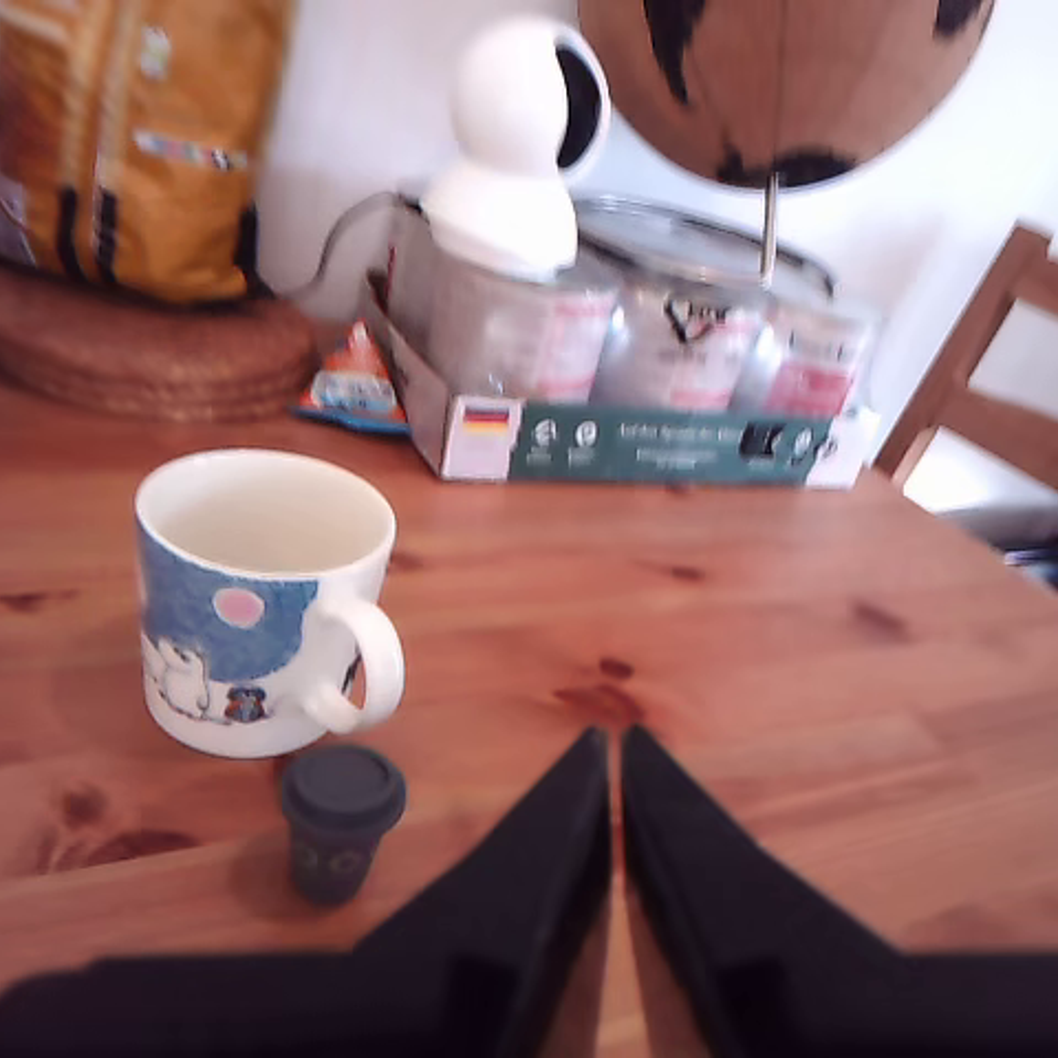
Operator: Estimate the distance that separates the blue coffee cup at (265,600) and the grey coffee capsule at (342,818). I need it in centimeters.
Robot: Roughly 7 centimeters
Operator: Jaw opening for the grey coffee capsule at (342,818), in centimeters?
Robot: Roughly 3 centimeters
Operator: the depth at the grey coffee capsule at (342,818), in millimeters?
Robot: Roughly 281 millimeters
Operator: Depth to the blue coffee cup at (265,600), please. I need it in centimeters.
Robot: Roughly 31 centimeters
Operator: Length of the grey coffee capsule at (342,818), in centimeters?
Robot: Roughly 5 centimeters
